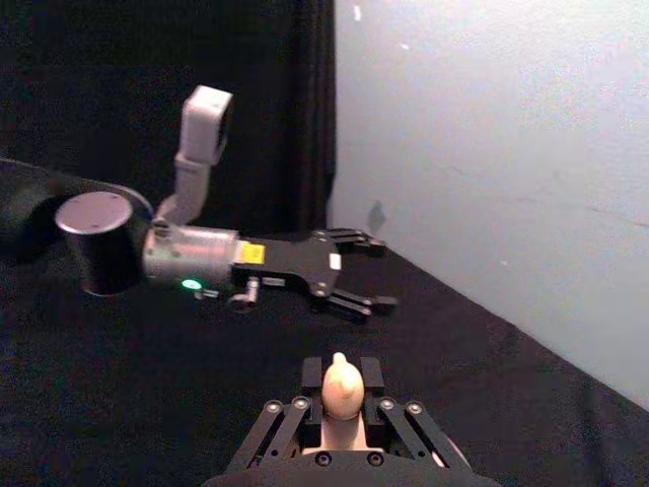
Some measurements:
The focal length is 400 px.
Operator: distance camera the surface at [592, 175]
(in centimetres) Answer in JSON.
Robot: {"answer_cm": 42.3}
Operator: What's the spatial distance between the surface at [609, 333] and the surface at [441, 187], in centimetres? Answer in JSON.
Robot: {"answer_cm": 31.2}
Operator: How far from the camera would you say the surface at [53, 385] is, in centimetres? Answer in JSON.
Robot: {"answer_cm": 39.9}
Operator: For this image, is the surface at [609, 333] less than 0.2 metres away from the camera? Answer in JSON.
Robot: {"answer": false}
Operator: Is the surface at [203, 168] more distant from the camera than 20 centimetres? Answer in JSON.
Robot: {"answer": true}
